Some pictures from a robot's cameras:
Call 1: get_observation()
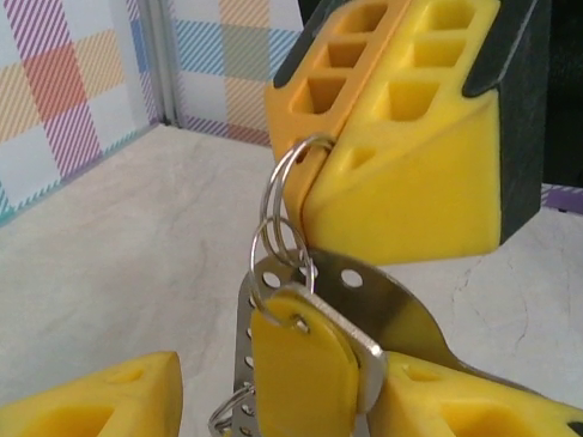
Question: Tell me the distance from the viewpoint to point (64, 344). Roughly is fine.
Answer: 427 millimetres

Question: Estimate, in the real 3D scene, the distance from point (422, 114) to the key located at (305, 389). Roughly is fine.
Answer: 56 millimetres

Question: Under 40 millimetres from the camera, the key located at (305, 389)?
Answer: no

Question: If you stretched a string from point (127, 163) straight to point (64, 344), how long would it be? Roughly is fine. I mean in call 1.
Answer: 340 millimetres

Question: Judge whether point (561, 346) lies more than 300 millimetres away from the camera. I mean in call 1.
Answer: yes

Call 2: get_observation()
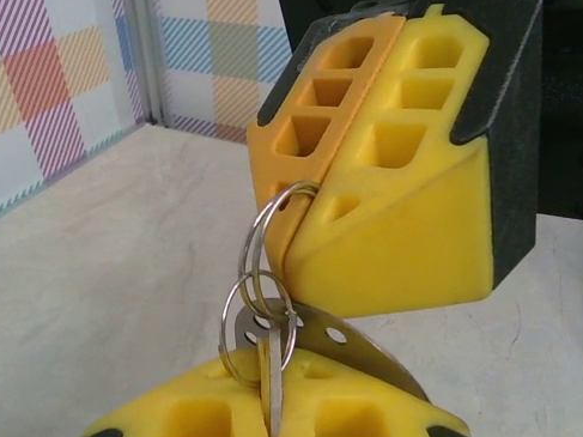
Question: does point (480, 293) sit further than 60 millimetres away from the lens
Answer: yes

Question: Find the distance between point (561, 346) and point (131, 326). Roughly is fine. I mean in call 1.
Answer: 396 millimetres

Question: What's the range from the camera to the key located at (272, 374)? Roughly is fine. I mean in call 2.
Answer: 73 millimetres

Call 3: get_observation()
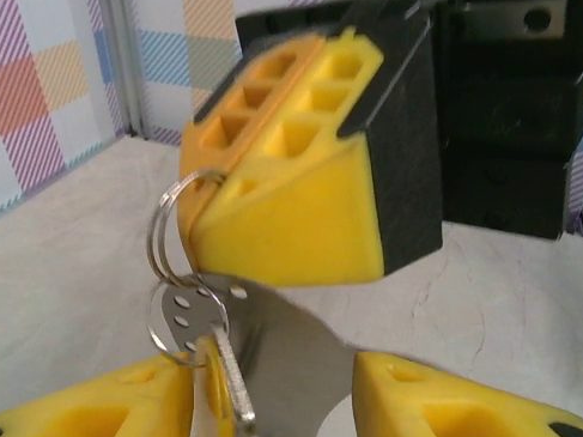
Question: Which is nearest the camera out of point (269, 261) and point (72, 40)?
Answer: point (269, 261)

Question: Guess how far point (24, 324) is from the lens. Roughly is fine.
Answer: 455 millimetres

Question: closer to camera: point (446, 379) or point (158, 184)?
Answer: point (446, 379)

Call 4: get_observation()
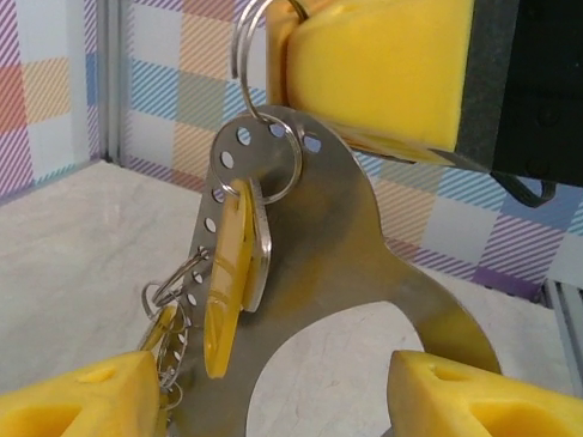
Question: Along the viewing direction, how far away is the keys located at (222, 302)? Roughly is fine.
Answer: 97 millimetres

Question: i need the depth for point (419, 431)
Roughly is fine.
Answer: 79 millimetres

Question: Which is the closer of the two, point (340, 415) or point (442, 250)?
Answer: point (340, 415)

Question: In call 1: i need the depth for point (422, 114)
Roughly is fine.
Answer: 90 millimetres

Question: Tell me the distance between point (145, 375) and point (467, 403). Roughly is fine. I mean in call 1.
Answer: 52 millimetres

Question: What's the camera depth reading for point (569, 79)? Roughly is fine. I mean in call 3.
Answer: 115 millimetres

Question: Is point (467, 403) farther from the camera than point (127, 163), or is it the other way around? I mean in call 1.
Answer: point (127, 163)

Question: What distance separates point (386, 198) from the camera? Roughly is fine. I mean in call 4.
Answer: 719 millimetres

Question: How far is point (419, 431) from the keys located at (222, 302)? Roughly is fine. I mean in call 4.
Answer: 44 millimetres

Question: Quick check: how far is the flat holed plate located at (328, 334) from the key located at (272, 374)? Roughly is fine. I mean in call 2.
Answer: 14 millimetres

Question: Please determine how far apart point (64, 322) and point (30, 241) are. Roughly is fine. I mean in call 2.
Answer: 149 millimetres

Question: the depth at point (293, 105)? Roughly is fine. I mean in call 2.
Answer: 100 millimetres

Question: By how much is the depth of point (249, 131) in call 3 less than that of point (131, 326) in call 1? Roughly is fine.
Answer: 343 millimetres

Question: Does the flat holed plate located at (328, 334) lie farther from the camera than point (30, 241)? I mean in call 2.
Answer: no

